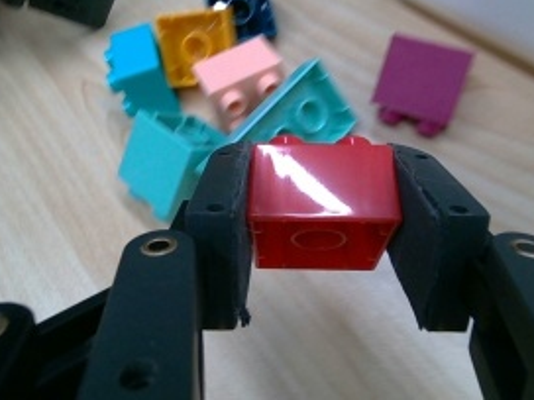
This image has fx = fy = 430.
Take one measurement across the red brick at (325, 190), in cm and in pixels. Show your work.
Actual size ≈ 3.1 cm
Edges: (325, 146), (325, 269)
Size in the image = 269 − 146 = 123 px
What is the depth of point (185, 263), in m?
0.068
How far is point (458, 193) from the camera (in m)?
0.081
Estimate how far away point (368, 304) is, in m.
0.140
